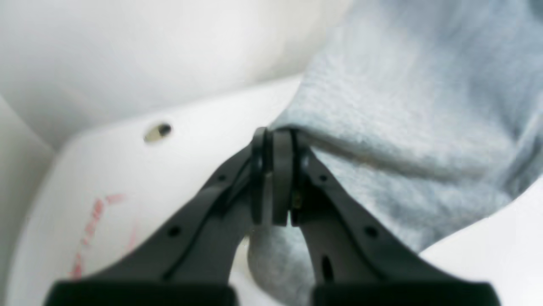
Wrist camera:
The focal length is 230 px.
pixel <301, 66> depth from viewpoint (mm) ... 542
pixel <162, 145> depth from viewpoint (mm) ... 480
pixel <435, 251> depth from viewpoint (mm) ... 248
pixel <300, 15> depth from viewpoint (mm) ... 465
pixel <194, 230> depth from viewpoint (mm) ... 62
pixel <262, 20> depth from viewpoint (mm) ... 460
pixel <194, 230>–pixel <435, 251> distance (mm) ... 282
